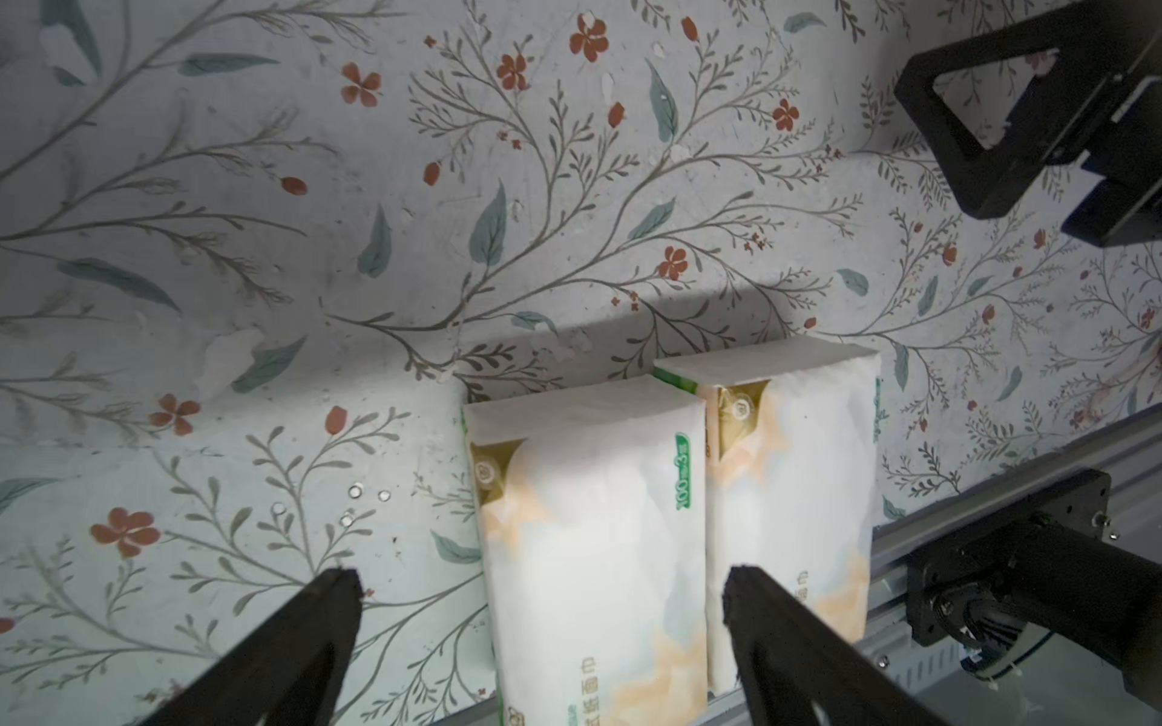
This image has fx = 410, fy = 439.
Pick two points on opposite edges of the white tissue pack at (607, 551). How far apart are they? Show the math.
Actual span ≈ 8.4 cm
Edge pixels: (482, 553), (705, 550)
Span in the image = √((705 - 482)² + (553 - 550)²) = 223 px
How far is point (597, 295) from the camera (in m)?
0.185
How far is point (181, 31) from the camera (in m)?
0.133
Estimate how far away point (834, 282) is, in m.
0.220
